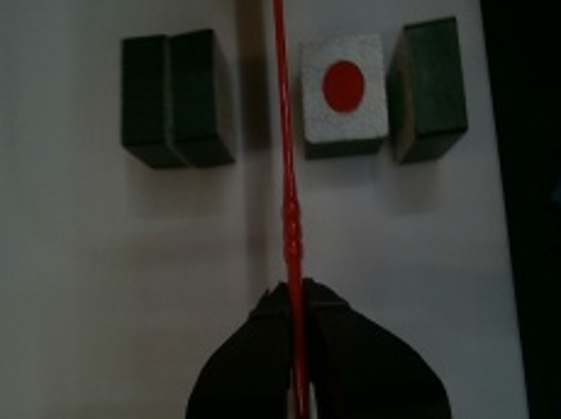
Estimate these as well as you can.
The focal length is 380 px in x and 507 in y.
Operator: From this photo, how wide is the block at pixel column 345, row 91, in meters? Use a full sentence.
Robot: Side to side, the width of the block at pixel column 345, row 91 is about 0.035 m.
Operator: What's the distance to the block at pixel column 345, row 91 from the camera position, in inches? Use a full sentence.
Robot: Measured from the camera, the block at pixel column 345, row 91 is 6.4 in away.
